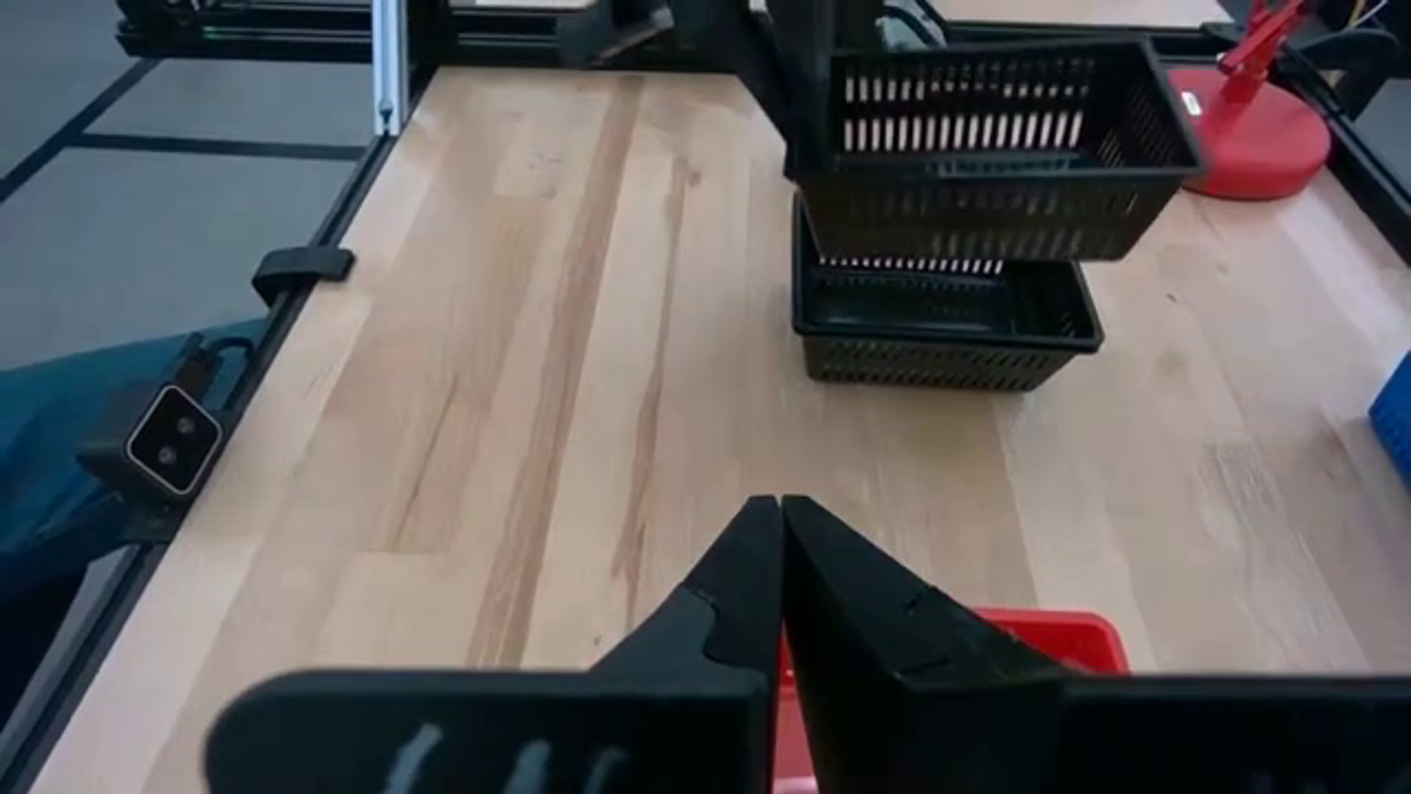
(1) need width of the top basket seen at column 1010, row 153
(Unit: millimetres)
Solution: 103 mm.
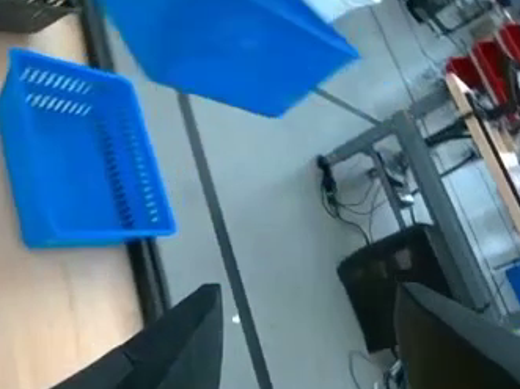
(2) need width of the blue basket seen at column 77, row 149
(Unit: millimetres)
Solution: 114 mm.
